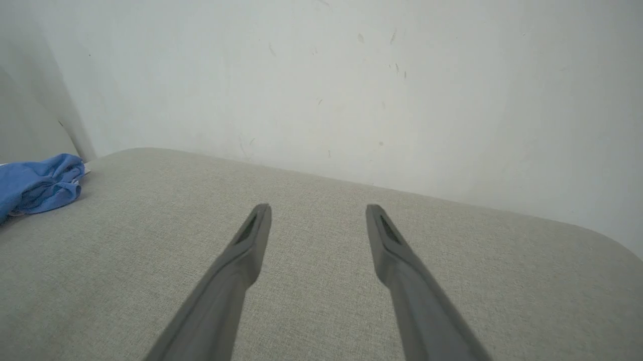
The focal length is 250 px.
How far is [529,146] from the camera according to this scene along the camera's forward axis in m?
0.484

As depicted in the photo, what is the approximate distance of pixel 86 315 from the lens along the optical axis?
0.230 metres

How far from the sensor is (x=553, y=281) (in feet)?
0.934

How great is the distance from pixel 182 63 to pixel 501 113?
0.758m

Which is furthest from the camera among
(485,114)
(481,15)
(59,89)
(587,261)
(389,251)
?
(59,89)

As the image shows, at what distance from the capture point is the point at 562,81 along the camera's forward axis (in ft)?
1.370

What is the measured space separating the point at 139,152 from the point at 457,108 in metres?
0.718

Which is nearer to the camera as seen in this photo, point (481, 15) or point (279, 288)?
point (279, 288)

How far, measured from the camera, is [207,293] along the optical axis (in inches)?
2.59

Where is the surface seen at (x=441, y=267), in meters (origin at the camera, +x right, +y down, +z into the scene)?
(0.144, 0.105, 0.290)

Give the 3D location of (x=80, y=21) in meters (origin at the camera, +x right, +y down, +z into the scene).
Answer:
(-0.709, -0.469, 0.689)

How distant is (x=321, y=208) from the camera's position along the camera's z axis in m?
0.389

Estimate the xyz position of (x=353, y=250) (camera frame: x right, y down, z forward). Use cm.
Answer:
(4.2, 8.9, 30.8)

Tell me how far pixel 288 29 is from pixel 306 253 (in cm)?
47.0

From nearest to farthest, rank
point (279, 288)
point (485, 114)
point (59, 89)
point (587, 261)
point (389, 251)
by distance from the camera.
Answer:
point (389, 251), point (279, 288), point (587, 261), point (485, 114), point (59, 89)

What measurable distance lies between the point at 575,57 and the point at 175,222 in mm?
688

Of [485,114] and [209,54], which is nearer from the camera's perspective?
[485,114]

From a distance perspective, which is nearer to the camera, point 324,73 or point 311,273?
point 311,273

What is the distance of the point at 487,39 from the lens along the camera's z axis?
1.394ft

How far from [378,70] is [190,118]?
555mm

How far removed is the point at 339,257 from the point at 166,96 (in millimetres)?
719

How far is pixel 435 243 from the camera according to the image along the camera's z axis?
0.329 metres

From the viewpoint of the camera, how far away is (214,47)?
1.961ft
